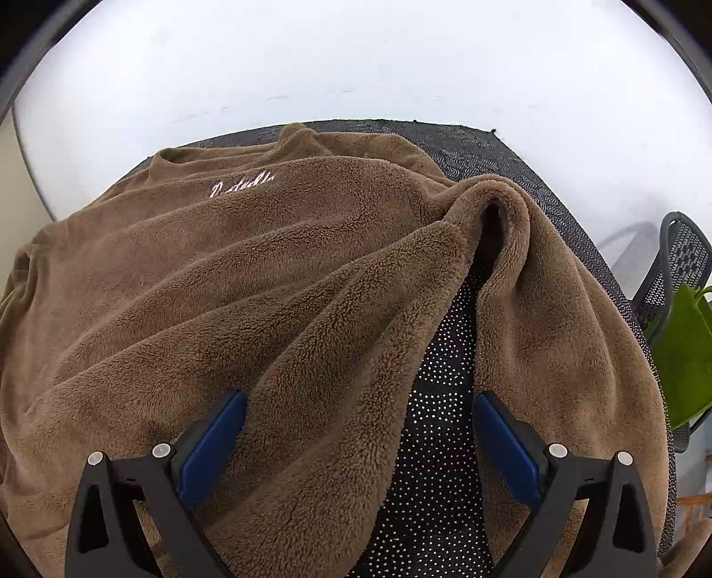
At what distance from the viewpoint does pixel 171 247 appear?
16.0 cm

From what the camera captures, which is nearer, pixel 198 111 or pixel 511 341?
pixel 511 341

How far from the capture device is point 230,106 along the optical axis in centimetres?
41.1

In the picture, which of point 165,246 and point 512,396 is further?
point 165,246

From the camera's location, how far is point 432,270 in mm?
119

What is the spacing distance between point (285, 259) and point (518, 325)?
13.1cm

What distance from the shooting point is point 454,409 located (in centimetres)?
12.0

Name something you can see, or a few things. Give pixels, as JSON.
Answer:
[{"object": "dark desk", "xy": [498, 157]}]

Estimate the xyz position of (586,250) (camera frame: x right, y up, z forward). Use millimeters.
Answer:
(236, 62, 207)

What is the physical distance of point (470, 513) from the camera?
89 mm

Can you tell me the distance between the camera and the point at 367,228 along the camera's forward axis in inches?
6.07

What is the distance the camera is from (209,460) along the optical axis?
70 millimetres

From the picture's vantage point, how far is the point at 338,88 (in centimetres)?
39.9

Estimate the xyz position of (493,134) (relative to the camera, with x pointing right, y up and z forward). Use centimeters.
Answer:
(26.9, 35.1, 41.6)

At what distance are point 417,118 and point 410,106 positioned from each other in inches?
1.16

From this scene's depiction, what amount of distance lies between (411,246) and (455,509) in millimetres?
121

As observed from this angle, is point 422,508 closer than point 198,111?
Yes

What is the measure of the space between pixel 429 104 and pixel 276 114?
30.7 cm
